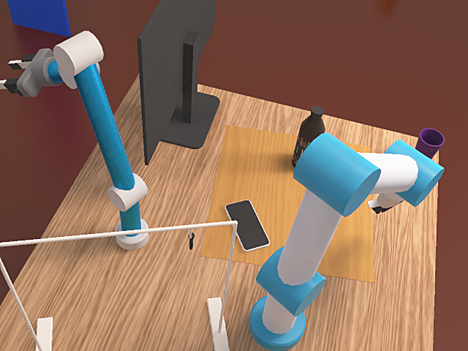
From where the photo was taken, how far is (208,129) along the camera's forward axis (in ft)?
5.071

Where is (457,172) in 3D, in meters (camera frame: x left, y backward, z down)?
(-1.133, -2.803, -0.017)

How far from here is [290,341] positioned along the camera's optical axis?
44.92 inches

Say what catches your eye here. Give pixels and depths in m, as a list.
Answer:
- monitor [175,74]: 1.349 m
- phone [247,226]: 1.347 m

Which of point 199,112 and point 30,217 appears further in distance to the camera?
point 30,217

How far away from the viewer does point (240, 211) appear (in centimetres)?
137.3

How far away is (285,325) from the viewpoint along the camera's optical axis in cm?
112.0

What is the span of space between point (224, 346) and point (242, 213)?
13.57 inches

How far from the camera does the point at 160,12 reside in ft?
3.634

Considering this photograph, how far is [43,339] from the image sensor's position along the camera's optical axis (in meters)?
1.123

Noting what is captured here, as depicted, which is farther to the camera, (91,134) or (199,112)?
(91,134)

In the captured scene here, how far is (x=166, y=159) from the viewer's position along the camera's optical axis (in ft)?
4.834

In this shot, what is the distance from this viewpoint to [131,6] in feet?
11.426

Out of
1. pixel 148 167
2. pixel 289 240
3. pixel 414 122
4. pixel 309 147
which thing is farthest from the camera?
pixel 414 122

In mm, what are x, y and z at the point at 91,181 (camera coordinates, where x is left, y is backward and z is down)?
(362, -1406, 16)

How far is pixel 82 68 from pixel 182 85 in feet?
1.675

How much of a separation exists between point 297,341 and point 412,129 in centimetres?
209.0

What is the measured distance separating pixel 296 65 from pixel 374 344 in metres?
2.291
